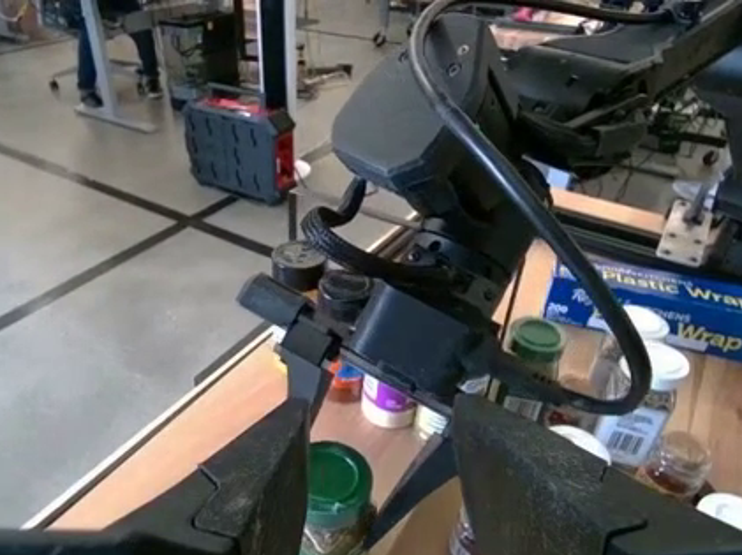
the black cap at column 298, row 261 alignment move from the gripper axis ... Left 31 mm; down 50 mm.
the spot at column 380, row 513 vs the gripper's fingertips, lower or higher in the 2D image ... Lower.
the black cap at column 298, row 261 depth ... 435 mm.
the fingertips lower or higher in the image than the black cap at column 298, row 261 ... Lower.
